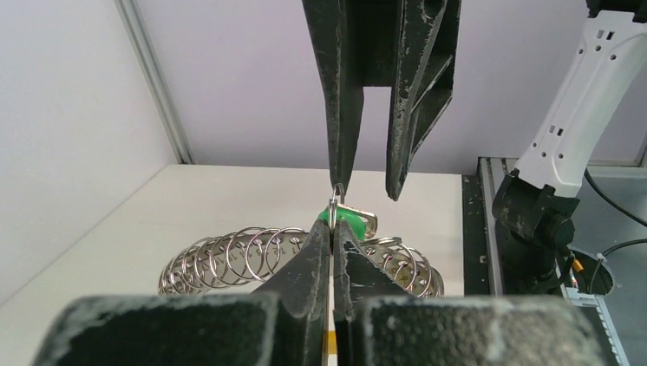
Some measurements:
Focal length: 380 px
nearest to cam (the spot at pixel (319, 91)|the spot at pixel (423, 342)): the spot at pixel (423, 342)
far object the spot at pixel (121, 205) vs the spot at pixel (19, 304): the spot at pixel (121, 205)
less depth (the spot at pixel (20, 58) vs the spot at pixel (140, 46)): the spot at pixel (20, 58)
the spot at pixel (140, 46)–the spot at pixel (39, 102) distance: 258 mm
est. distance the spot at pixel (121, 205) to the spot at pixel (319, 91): 490 mm
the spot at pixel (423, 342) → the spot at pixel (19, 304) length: 779 mm
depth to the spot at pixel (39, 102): 650 mm
